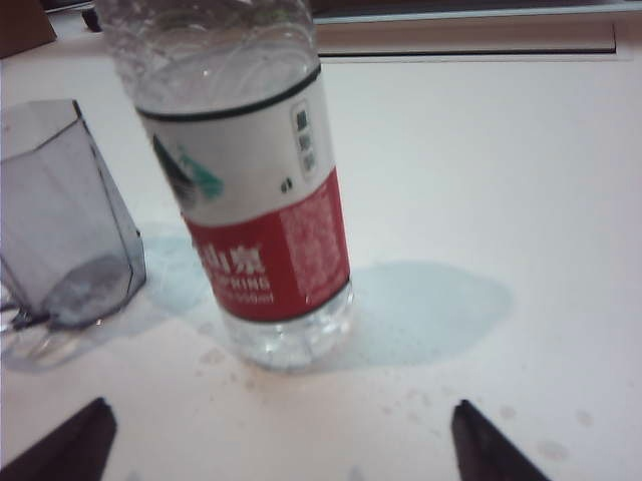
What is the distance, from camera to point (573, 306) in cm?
22.1

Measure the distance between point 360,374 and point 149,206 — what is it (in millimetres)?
222

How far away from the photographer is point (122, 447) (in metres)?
0.197

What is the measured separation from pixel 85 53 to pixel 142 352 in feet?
2.282

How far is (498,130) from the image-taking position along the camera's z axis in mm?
363

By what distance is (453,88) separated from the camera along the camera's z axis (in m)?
0.439

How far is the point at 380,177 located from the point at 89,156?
0.190 meters

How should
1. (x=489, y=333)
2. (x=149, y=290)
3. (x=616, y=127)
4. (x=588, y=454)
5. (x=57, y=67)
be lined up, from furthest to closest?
(x=57, y=67) → (x=616, y=127) → (x=149, y=290) → (x=489, y=333) → (x=588, y=454)

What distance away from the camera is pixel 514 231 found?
26.9cm

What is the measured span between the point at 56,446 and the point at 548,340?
0.195 m

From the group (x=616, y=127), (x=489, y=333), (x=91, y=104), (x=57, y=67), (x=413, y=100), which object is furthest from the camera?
(x=57, y=67)

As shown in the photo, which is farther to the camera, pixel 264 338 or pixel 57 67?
pixel 57 67

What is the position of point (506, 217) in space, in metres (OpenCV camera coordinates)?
(0.110, -0.013, 0.280)

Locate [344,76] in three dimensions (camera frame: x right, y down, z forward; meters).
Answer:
(0.020, -0.179, 0.503)

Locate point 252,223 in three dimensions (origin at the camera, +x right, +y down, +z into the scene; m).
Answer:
(-0.026, -0.005, 0.157)

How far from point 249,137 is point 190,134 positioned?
1.8 cm

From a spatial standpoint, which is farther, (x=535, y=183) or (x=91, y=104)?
(x=91, y=104)

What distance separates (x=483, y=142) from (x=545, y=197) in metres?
0.081

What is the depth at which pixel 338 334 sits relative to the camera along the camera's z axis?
213 millimetres

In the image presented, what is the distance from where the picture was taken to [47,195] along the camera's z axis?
21.6cm

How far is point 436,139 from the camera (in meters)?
0.367

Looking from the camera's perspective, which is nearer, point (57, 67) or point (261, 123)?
point (261, 123)

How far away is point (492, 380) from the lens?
0.646ft
